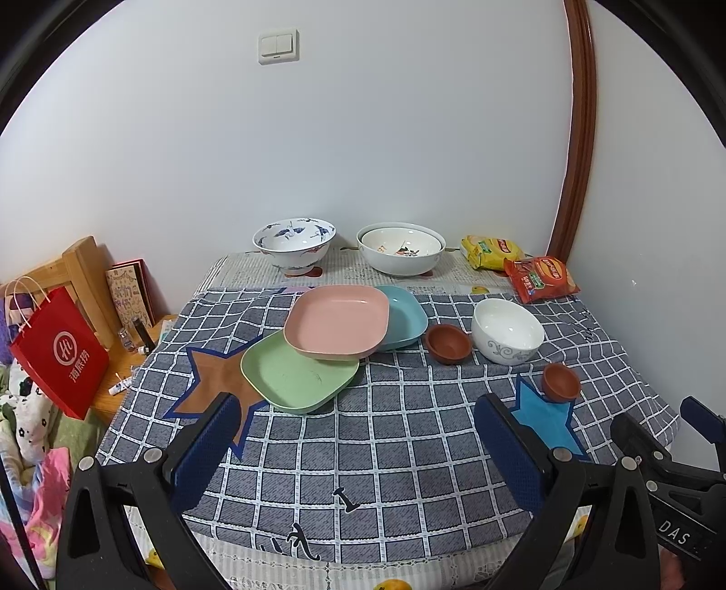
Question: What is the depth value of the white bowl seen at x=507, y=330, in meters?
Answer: 0.421 meters.

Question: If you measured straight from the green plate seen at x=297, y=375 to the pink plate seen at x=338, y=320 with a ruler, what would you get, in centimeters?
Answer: 10.5 centimeters.

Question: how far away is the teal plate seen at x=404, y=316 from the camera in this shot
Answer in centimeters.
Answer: 47.8 centimeters.

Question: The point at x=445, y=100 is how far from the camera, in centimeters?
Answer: 48.8 centimeters.

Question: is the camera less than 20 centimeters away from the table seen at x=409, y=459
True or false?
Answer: False.

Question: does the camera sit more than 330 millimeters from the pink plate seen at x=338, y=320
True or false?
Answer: True.

